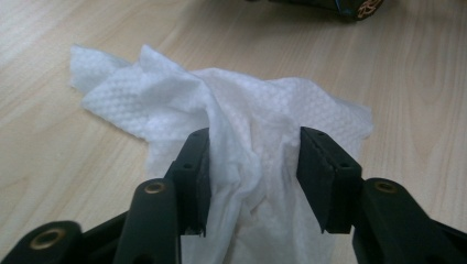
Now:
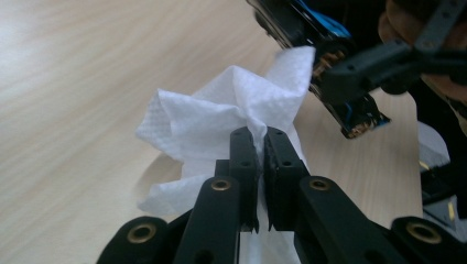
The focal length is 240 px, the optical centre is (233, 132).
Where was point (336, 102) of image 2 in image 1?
moved
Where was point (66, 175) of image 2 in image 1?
[28, 64]
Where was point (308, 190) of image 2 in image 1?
on the gripper
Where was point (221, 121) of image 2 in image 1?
moved
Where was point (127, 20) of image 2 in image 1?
out of view
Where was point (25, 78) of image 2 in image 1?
out of view
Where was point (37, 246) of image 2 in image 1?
[3, 139]
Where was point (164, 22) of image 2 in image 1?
out of view
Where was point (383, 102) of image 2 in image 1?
out of view
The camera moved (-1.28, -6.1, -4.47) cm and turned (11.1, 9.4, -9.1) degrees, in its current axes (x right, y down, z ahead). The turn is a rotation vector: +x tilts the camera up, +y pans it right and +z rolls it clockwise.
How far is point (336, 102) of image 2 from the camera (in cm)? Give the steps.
Same point in image 1: it moved, so can't triangulate
Depth ≈ 12.4 cm
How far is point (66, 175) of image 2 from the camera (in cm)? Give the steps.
Same point in image 1: (28, 64)
Lens distortion: small
Without the rotation = (28, 64) rotated by (-11.1, -9.4, 9.1) degrees = (-25, 67)
Shift in y = 67 − 175 = -108 px
Pixels from centre = 67 − 132 = -65 px
Depth = (focal length × move down − pixels from centre × move ahead) ÷ shift = (240 × (-6.1) − (-65) × (-4.47)) ÷ (-108) = (-1464 − 290.55) ÷ (-108) = -1754.55 ÷ (-108) = 16.2 cm
